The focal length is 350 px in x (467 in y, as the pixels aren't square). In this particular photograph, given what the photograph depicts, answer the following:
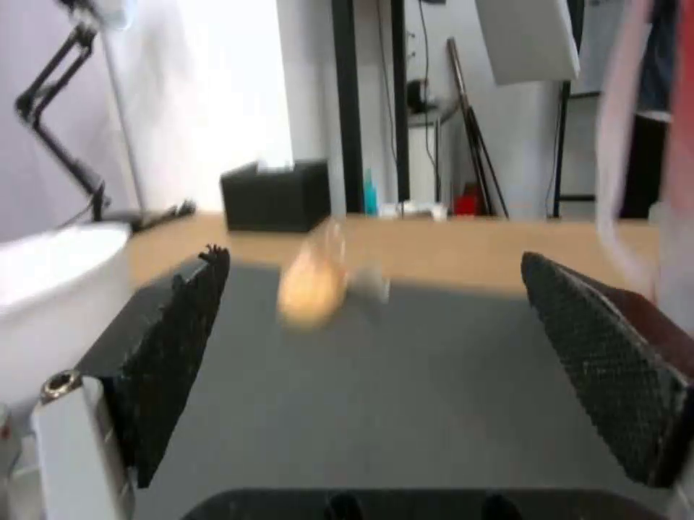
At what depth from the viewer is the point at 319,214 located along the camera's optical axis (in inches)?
29.63

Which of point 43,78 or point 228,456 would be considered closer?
point 228,456

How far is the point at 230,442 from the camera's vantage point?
0.306 m

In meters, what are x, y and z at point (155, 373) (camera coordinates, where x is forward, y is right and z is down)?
(0.082, -0.045, 0.020)

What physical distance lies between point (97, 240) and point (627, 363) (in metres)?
0.601

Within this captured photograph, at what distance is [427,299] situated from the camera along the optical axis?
0.457 m

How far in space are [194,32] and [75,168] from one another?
14.81 inches

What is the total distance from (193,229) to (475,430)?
743 mm

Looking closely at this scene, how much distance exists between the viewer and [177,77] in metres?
0.890

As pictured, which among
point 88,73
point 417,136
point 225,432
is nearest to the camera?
point 225,432

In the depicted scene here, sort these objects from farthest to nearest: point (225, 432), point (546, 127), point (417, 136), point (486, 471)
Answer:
point (546, 127)
point (417, 136)
point (225, 432)
point (486, 471)

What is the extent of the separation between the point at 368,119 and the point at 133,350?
1.101m

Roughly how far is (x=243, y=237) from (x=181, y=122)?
36.5 centimetres

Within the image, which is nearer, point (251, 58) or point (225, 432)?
point (225, 432)

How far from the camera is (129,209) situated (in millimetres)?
1021

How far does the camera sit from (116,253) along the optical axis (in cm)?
41.5

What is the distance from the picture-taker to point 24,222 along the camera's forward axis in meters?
1.137

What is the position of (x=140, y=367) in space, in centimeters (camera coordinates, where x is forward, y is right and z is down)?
(7.7, -4.5, 1.8)

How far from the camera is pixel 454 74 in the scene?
2.616 meters

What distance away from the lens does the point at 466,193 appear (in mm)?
2801

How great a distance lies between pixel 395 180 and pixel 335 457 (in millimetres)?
1208

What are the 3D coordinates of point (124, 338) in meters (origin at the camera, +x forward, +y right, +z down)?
(0.079, -0.050, 0.014)

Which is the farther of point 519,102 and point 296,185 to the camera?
point 519,102
